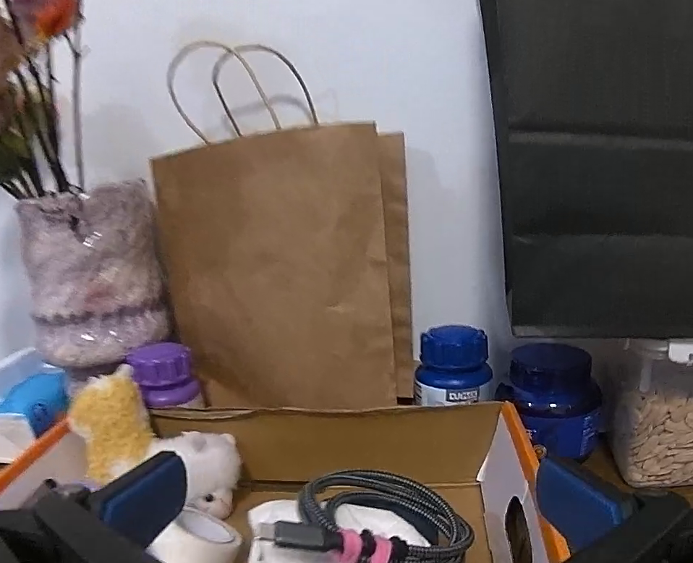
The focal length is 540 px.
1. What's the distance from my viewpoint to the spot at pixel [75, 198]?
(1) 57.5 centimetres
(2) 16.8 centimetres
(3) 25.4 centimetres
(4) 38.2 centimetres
4
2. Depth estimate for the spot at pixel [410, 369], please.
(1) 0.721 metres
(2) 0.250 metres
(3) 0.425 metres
3
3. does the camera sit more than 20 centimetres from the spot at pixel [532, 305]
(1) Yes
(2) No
1
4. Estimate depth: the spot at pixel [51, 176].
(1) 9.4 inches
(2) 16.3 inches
2
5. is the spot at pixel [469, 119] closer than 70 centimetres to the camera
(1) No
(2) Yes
2
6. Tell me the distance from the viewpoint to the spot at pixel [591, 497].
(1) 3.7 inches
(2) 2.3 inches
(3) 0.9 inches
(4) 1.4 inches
1
